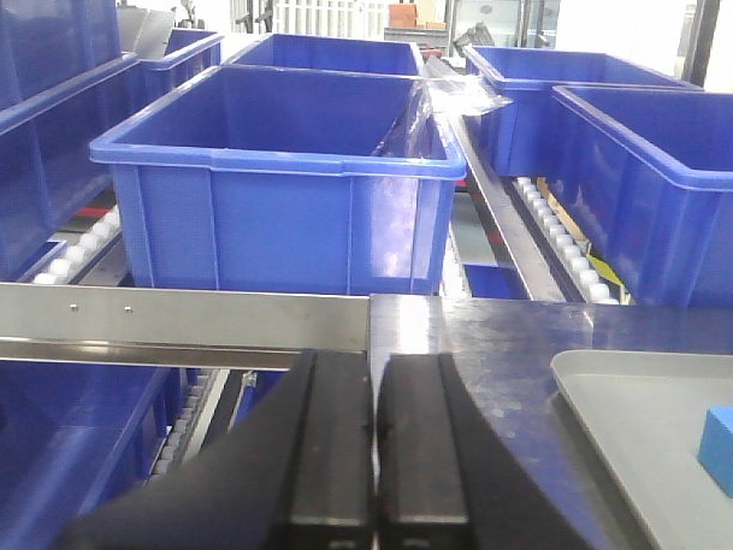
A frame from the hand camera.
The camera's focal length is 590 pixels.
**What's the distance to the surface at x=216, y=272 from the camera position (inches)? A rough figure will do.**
Roughly 24 in.

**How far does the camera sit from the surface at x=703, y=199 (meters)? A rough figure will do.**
The surface at x=703, y=199 sits about 0.57 m away.

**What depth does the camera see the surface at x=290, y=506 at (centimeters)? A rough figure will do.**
About 7 cm from the camera.

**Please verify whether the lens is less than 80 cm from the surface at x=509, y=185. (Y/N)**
N

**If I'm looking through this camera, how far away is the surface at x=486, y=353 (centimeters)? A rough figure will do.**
I'd say 48 cm.

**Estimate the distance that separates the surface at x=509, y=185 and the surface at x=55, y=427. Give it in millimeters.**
Roughly 1000 mm in a straight line.

